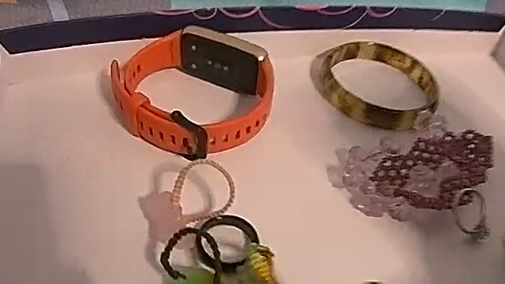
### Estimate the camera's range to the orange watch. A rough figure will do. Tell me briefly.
Somewhere near 9 inches.

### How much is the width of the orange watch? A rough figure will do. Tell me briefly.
Maybe 3 inches.

